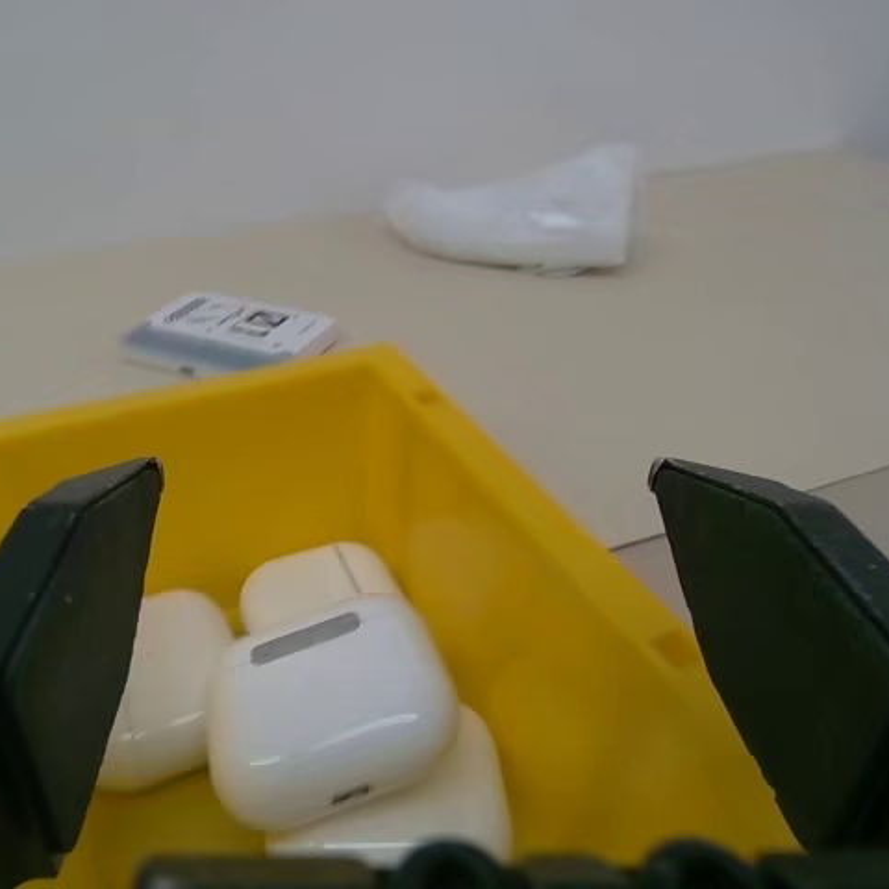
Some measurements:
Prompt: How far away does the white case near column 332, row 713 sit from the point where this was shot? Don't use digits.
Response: One hundred forty-five millimetres.

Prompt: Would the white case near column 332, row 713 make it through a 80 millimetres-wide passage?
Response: Yes.

